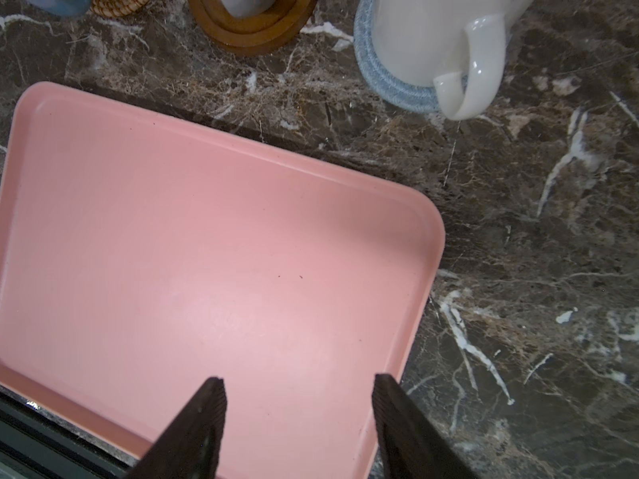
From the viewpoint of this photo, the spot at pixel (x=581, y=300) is 19.7 cm away.
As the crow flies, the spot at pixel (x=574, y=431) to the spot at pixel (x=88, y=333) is 39.6 cm.
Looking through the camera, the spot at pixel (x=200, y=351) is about 22.4 cm away.
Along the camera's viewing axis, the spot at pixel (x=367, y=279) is 20.7 cm out.
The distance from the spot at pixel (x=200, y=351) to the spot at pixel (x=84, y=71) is 26.1 cm.
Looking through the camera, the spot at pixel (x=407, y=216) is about 20.2 cm away.
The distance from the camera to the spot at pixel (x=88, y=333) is 23.5 cm.
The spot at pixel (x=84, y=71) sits 23.0 cm from the camera.
